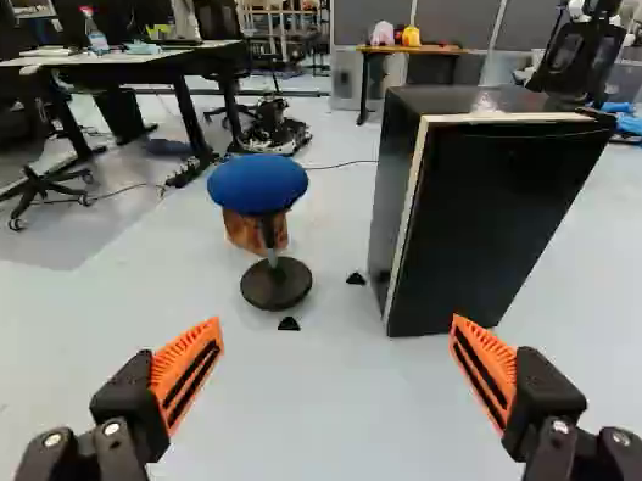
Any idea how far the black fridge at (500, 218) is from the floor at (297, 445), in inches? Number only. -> 34.3
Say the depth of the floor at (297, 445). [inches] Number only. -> 32.1
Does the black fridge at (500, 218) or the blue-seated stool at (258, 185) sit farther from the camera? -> blue-seated stool
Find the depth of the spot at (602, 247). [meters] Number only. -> 1.513
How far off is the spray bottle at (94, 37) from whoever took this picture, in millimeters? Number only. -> 1995
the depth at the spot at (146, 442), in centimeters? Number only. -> 11.0
